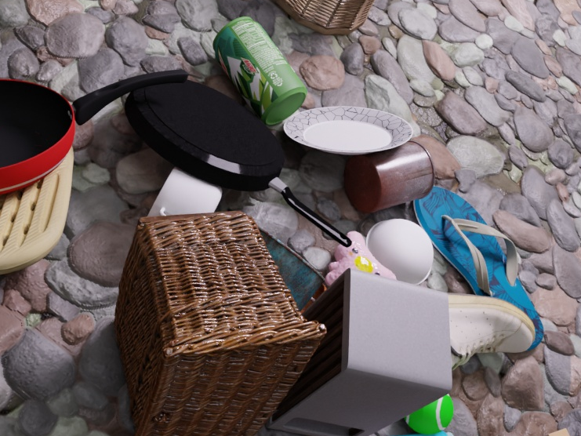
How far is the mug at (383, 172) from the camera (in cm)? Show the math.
Edges: (344, 189), (433, 166)
Real size across the line of sight ~ 13.7 cm
Size in the image = sqrt((433 - 344)**2 + (189 - 166)**2) = 92 px
Focal length ~ 720 px
Depth = focal length * real size / size in the image = 720 * 13.7 / 92 = 107.2 cm
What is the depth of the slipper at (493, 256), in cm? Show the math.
Edges: (420, 198), (543, 337)
Real size across the line of sight ~ 28.1 cm
Size in the image = sqrt((543 - 420)**2 + (337 - 198)**2) = 186 px
Depth = focal length * real size / size in the image = 720 * 28.1 / 186 = 108.8 cm
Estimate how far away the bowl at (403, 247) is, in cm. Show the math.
Edges: (367, 247), (433, 247)
Real size across the line of sight ~ 9.6 cm
Size in the image = 433 - 367 = 66 px
Depth = focal length * real size / size in the image = 720 * 9.6 / 66 = 104.7 cm
